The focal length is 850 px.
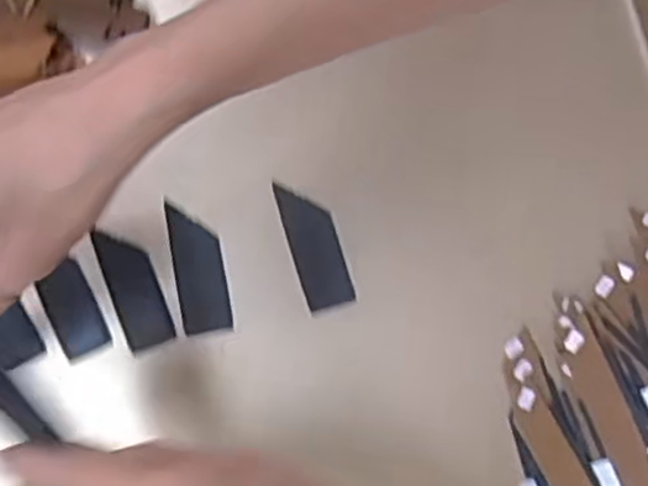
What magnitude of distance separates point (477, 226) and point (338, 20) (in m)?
0.125

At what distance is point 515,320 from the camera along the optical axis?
40.0 centimetres

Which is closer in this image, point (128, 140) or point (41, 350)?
point (128, 140)

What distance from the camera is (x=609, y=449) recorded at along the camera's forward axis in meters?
0.373

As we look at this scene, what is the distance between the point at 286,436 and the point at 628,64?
0.774ft

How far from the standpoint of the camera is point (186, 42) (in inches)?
12.27

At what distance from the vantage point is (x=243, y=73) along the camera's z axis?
325mm

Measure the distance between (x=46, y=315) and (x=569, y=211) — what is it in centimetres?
25.3

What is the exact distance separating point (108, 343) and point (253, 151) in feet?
0.370

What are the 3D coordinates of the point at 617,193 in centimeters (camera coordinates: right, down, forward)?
(14.2, -2.4, 41.1)

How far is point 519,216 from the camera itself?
0.407m

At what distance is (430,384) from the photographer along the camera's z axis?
0.395 m

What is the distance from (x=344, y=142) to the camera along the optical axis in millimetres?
400

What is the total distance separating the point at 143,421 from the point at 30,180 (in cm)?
13.3

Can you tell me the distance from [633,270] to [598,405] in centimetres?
6.4

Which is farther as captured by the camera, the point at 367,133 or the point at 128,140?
the point at 367,133

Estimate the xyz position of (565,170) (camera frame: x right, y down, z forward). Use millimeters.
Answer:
(116, -35, 409)

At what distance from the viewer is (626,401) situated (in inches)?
14.53

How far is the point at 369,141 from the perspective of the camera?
39.9 centimetres

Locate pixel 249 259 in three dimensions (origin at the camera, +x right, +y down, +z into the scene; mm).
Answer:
(-35, 8, 401)

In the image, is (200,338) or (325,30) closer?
(325,30)
